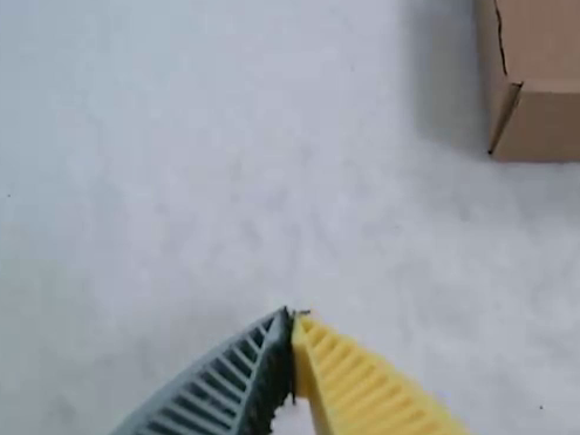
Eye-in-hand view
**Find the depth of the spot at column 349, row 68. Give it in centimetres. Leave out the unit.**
22.5

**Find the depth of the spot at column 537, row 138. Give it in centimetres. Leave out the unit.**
18.0

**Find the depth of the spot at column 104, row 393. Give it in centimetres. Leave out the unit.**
17.8

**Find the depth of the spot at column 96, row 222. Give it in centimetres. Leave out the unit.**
20.7

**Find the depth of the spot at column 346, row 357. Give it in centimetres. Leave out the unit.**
11.3

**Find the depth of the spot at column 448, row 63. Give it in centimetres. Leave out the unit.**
21.9

